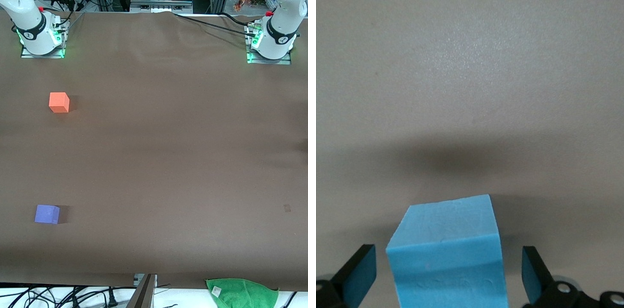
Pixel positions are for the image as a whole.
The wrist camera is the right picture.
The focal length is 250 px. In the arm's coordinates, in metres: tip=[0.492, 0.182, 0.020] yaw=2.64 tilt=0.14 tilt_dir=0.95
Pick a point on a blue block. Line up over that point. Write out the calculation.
Blue block: pixel (446, 257)
Going straight down, the gripper lands at: (450, 250)
Offset right in the picture ≈ 0.001 m
Offset up in the picture ≈ 0.021 m, after correcting for the viewing angle (in raw pixels, the point is below the landing spot)
Picture right, in the arm's axes = (cos(yaw), sin(yaw)) = (cos(2.64), sin(2.64)) = (-0.877, 0.481)
Picture up, in the arm's axes = (-sin(yaw), cos(yaw)) = (-0.481, -0.877)
Move = offset right × picture right + offset up × picture up = 0.001 × (-0.877, 0.481) + 0.021 × (-0.481, -0.877) = (-0.011, -0.018) m
Target = tip + move = (0.492, 0.182) + (-0.011, -0.018) = (0.481, 0.164) m
Length of the move = √((-0.011)² + (-0.018)²) = 0.021 m
Lined up before the move (within 0.02 m)? 0.021 ≥ 0.02, so no
